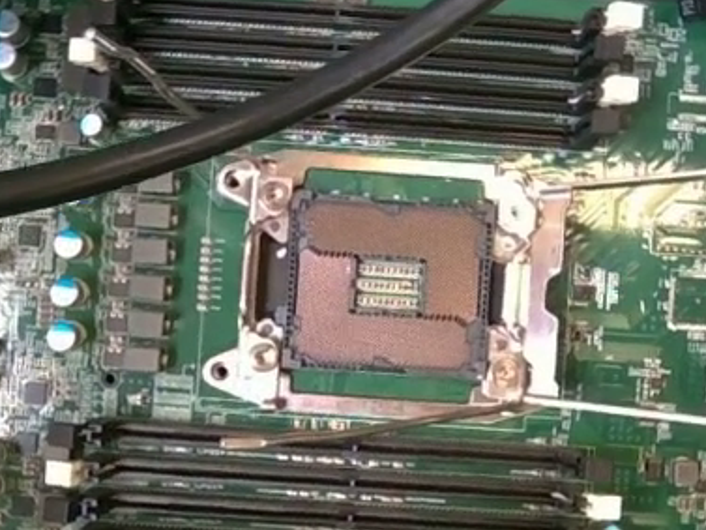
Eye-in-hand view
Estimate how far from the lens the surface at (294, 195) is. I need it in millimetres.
216 millimetres from the camera.
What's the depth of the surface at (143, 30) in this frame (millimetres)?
It's 217 millimetres away.
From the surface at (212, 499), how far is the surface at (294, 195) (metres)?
Just about 0.091 metres.
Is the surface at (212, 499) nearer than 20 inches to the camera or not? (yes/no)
Yes.
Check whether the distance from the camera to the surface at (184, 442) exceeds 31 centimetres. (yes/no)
No.
